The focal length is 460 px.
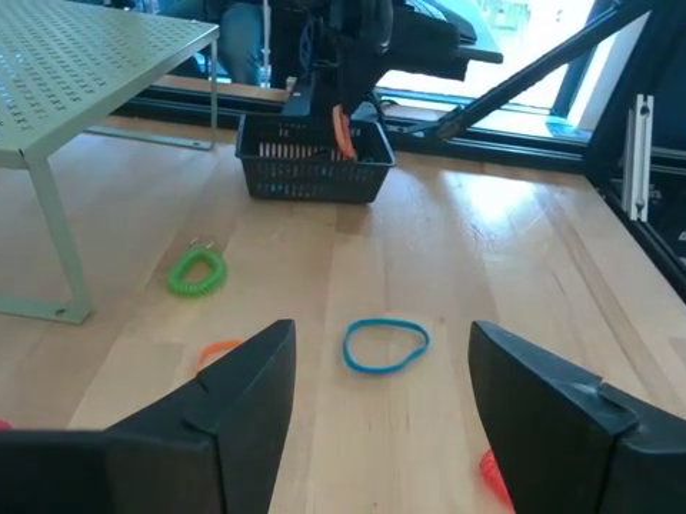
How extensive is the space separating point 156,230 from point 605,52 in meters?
0.575

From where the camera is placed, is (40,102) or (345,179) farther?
(345,179)

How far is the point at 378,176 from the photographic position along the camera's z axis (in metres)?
0.462

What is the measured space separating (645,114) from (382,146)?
1.074 ft

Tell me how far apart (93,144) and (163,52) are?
203 mm

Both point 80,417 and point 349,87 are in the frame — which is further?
point 349,87

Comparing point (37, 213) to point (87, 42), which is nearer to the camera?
point (87, 42)

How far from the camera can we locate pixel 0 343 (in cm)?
29.7

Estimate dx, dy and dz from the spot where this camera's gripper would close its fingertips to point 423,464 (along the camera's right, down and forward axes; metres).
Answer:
(0.038, 0.101, 0.158)

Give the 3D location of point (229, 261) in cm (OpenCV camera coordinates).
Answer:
(-9.6, 0.4, 39.1)

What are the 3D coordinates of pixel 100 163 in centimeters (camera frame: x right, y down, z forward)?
(-26.2, -10.1, 49.5)

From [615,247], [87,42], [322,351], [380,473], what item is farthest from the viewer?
[615,247]

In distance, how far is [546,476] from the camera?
0.073 meters

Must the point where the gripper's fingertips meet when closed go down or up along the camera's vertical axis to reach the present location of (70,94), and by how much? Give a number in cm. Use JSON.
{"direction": "up", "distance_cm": 12.2}

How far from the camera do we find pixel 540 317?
1.260 ft

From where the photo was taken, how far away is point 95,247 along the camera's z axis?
0.385 meters

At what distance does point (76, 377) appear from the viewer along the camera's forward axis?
0.932 feet

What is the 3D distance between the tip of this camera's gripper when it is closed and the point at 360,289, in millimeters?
275

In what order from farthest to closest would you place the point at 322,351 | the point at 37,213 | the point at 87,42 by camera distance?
the point at 37,213 → the point at 87,42 → the point at 322,351

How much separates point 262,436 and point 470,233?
42.4cm

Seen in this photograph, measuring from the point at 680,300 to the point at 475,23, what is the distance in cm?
75.2

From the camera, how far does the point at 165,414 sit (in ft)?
0.203

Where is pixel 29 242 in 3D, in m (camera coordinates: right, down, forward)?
(-0.261, -0.012, 0.379)

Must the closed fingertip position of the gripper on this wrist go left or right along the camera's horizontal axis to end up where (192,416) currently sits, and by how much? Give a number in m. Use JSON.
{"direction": "left", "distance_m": 0.029}

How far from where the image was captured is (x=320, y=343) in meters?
0.331

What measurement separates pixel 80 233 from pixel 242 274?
150 millimetres

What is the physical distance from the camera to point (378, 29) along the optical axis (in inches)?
15.21
